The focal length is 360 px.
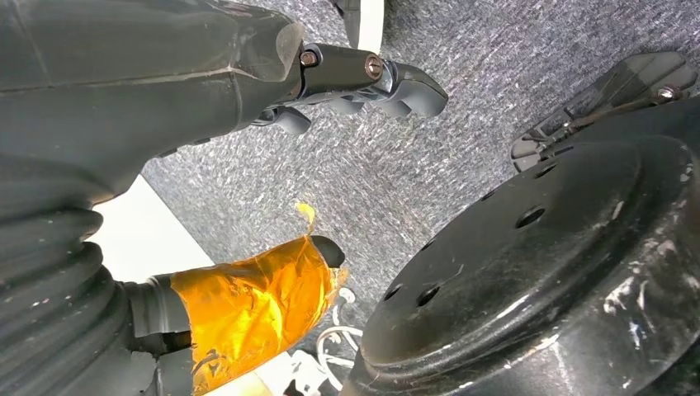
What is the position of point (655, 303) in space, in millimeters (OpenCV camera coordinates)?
(54, 18, 62)

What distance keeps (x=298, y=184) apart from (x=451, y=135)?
44.2 centimetres

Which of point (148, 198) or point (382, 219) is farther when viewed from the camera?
point (148, 198)

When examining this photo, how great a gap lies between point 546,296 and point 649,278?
0.056 feet

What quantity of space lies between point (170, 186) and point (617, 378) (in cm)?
149.5

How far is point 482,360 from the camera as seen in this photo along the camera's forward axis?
7.2cm

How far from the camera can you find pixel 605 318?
6.2 cm

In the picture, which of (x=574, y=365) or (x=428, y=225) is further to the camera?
(x=428, y=225)

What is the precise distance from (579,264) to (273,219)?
1.049m

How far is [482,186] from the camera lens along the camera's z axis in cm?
67.2

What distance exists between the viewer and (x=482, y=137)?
0.629 meters

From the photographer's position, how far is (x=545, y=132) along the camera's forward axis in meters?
0.550

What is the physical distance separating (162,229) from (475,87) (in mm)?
1374

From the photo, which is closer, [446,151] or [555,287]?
[555,287]

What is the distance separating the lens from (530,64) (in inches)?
21.24

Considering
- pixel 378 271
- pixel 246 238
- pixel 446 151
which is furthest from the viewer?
pixel 246 238

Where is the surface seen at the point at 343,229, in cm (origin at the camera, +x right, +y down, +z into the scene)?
(-2.1, 7.5, 93.4)

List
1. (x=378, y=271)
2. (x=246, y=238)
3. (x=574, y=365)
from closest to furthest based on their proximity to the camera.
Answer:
(x=574, y=365) → (x=378, y=271) → (x=246, y=238)

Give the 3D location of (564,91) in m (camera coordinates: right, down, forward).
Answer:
(0.321, -0.166, 0.532)

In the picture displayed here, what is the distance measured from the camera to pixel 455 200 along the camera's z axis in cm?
71.7

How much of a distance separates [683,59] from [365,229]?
641mm

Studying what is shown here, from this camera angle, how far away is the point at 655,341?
6.2 centimetres

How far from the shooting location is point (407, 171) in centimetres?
74.6
